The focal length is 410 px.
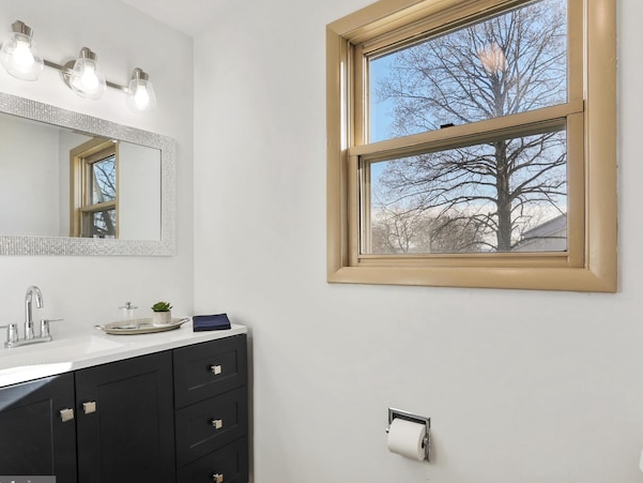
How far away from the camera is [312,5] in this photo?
1.76m

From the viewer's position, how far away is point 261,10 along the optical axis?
6.36 ft

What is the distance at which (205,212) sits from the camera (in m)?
2.17

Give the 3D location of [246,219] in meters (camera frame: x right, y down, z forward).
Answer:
(-0.36, -0.11, 1.98)

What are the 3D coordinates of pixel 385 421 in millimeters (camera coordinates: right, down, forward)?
(240, 673, 1533)

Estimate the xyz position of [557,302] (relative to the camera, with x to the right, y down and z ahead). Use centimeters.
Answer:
(69, 18, 120)

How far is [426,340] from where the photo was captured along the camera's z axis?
4.72 feet

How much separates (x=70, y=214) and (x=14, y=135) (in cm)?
35

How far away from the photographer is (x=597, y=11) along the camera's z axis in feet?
3.73

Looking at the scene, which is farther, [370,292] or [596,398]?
[370,292]

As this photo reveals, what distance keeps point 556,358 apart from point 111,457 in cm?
147

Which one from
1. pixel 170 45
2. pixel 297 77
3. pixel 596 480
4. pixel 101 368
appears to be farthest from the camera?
pixel 170 45

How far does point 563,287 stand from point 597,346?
18 centimetres

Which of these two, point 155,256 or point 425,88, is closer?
point 425,88

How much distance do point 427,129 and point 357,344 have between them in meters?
0.86

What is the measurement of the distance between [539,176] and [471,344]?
22.9 inches

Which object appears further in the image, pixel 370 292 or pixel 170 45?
pixel 170 45

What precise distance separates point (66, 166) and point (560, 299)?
190 cm

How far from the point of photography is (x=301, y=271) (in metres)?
1.77

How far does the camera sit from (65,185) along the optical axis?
1.71 meters

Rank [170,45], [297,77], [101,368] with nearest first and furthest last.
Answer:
[101,368] < [297,77] < [170,45]

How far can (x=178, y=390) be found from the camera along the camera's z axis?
5.24ft

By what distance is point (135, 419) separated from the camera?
57.2 inches
